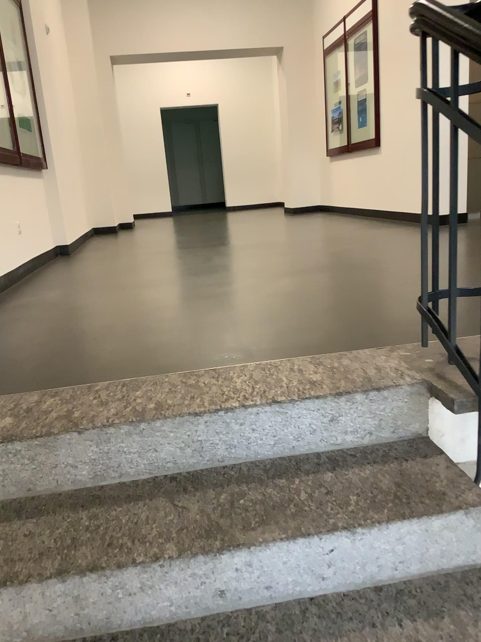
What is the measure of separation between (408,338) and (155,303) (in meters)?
1.30

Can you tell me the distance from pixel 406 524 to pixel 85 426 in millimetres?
782

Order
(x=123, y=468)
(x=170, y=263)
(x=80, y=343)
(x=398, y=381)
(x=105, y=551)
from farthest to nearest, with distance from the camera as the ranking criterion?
(x=170, y=263)
(x=80, y=343)
(x=398, y=381)
(x=123, y=468)
(x=105, y=551)

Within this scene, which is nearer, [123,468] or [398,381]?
[123,468]

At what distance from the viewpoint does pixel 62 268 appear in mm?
4168

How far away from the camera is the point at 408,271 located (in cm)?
285

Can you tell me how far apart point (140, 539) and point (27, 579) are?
0.74 ft

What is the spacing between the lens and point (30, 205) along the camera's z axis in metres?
4.05

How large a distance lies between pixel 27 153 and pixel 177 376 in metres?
3.12

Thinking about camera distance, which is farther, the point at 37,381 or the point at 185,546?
the point at 37,381

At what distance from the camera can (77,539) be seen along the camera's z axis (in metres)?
1.12

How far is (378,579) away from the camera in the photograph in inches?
45.6

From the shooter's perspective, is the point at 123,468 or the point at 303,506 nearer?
the point at 303,506

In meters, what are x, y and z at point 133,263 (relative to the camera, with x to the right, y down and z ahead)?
(-0.82, -0.39, 4.06)

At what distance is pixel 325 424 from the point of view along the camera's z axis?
139 centimetres

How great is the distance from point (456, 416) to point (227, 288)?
64.6 inches

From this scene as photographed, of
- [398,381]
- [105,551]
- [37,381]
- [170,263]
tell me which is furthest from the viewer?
[170,263]

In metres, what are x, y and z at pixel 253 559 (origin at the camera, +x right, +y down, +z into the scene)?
(0.03, 0.51, 1.11)

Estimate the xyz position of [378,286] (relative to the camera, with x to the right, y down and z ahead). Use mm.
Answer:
(678, -137, 2586)

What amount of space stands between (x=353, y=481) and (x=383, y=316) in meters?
0.93

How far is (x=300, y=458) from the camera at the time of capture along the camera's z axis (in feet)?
4.50

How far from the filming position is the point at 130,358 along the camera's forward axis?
70.0 inches

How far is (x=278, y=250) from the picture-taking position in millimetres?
4062
